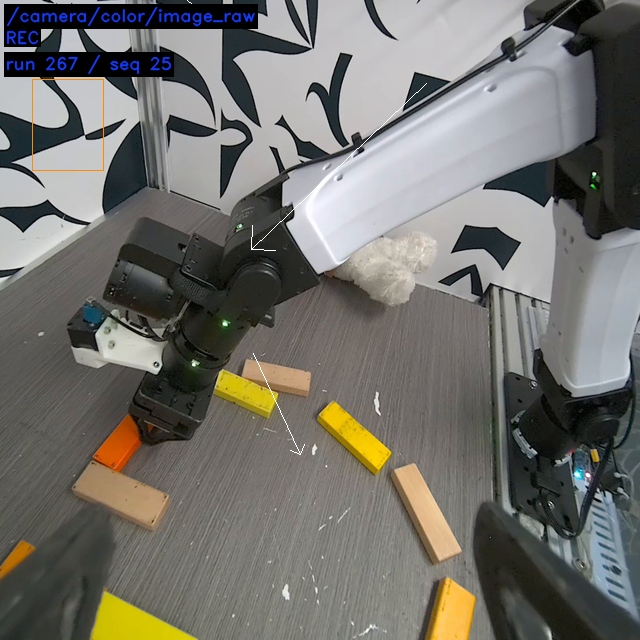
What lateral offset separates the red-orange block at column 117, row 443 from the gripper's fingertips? 17.8 cm to the left
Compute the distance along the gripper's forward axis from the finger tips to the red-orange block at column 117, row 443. 23.9 cm
